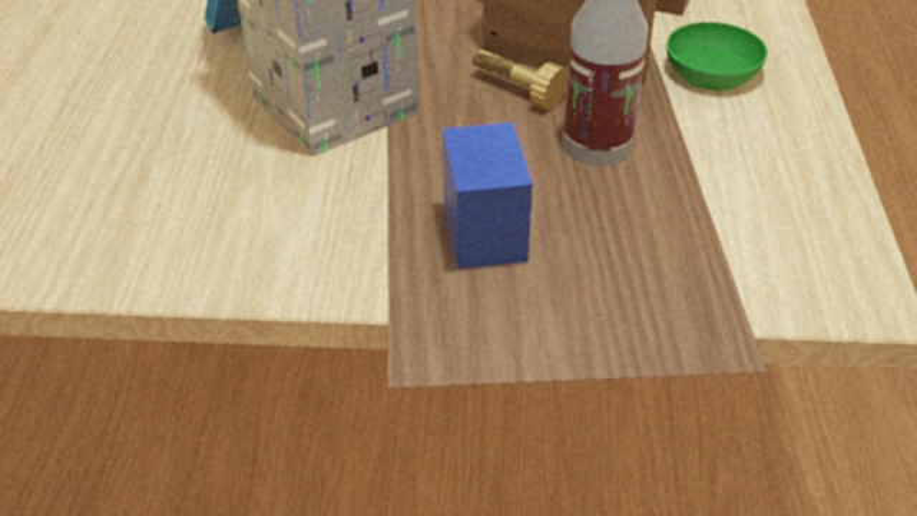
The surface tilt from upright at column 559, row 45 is 0°.
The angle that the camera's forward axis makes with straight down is 47°.
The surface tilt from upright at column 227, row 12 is 33°.
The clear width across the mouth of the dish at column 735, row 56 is 8.5 cm.
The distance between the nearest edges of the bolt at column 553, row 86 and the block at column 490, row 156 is 11.5 cm.
